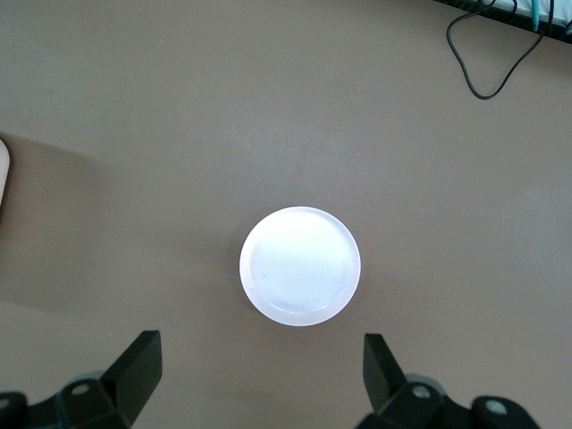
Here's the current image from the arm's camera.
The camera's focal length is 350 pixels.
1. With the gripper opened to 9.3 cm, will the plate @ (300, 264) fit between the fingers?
no
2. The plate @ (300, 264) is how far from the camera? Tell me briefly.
Approximately 54.1 cm.
